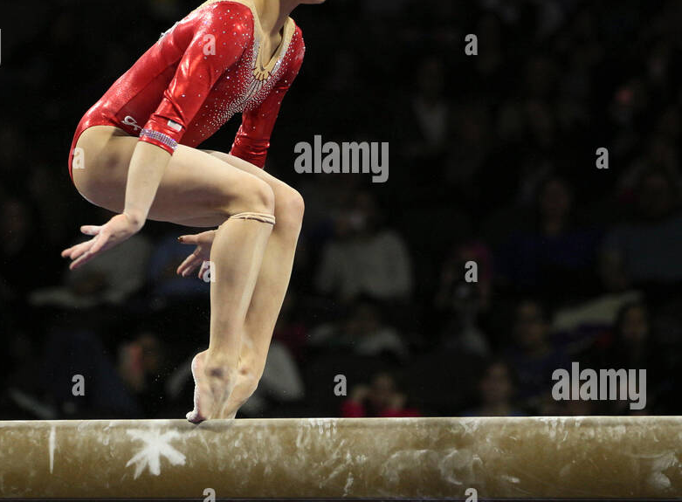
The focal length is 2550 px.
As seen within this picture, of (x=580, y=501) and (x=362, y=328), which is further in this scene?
(x=362, y=328)

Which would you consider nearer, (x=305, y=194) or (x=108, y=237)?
(x=108, y=237)

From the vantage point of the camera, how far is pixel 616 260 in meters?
11.2

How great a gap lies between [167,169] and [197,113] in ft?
1.44

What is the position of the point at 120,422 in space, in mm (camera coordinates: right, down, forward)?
(-579, 448, 6690)

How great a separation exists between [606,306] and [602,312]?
0.15ft

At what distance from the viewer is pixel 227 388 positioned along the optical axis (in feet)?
22.0

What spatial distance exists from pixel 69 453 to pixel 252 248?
744mm

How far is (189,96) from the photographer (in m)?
6.30

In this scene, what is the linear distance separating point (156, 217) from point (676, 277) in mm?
4814

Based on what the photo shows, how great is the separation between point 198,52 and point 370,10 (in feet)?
22.2

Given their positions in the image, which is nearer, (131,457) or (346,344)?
(131,457)

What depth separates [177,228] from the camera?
11172mm

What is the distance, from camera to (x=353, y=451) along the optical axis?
21.7 feet

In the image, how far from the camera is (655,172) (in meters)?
11.5

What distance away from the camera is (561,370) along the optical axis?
1062 cm

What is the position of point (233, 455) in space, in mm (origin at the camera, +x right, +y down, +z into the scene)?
(-279, 530, 6621)

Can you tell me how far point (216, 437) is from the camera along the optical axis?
6632mm

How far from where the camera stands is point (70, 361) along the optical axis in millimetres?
10754

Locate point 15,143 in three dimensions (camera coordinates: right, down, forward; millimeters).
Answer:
(-1539, -508, 12039)

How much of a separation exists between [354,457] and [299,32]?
50.1 inches
